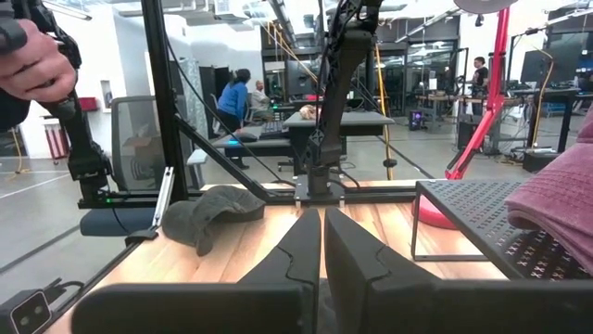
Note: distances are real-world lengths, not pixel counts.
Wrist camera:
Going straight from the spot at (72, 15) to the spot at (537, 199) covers sixteen feet.
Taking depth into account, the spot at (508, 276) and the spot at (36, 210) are thirteen feet apart.
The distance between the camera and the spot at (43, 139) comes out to fifteen feet.
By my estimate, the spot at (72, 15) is twelve feet from the camera.
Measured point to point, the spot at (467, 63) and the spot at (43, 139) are twenty-two feet apart.
